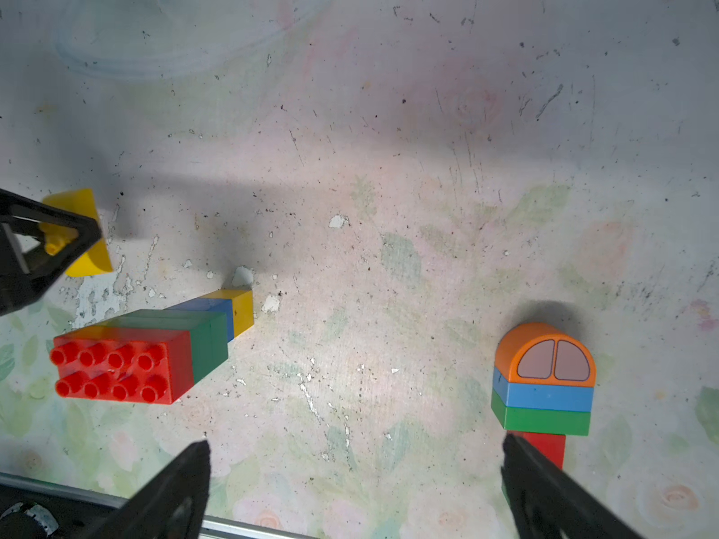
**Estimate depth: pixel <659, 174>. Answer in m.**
0.247

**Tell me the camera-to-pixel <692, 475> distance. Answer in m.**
0.269

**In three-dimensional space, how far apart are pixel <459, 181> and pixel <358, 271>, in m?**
0.109

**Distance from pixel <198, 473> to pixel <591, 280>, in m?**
0.298

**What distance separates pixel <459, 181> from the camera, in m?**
0.259

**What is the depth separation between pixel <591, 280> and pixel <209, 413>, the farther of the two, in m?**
0.040

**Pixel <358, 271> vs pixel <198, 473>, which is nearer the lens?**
pixel <198, 473>

